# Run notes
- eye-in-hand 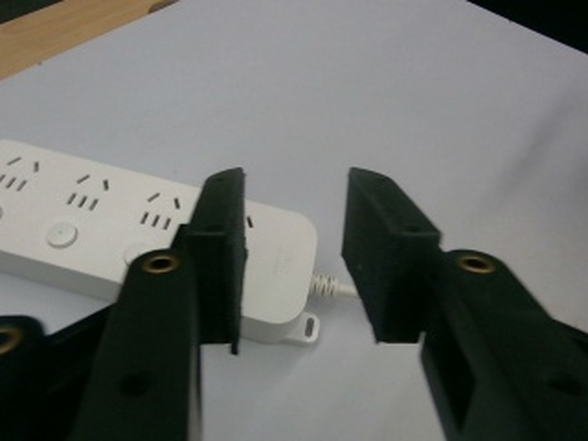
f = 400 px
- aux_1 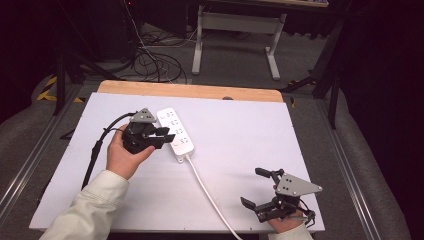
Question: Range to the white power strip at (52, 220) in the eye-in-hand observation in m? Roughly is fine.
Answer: 0.20

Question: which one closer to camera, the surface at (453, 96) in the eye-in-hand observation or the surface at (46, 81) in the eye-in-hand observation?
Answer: surface at (46, 81) in the eye-in-hand observation

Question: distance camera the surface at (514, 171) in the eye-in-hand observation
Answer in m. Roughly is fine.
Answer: 0.32

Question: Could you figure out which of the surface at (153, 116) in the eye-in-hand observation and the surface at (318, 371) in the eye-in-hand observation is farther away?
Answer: surface at (153, 116) in the eye-in-hand observation

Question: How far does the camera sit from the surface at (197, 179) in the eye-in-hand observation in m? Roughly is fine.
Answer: 0.27

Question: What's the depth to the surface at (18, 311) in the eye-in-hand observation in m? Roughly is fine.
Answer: 0.21

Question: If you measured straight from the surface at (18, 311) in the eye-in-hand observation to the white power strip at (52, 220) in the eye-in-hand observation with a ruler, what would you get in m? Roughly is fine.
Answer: 0.05

